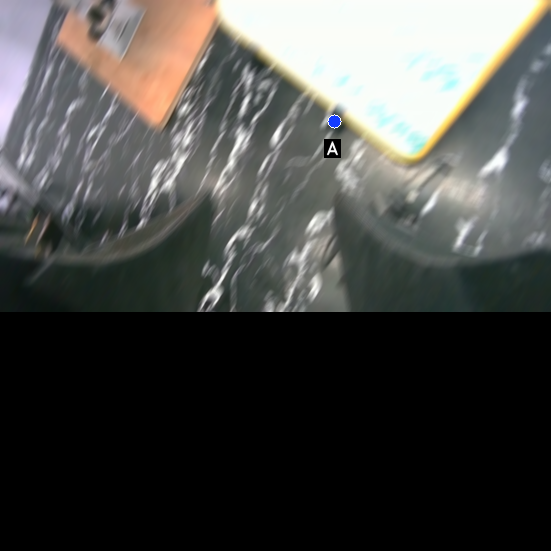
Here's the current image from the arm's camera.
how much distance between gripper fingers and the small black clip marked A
22.1 centimeters away.
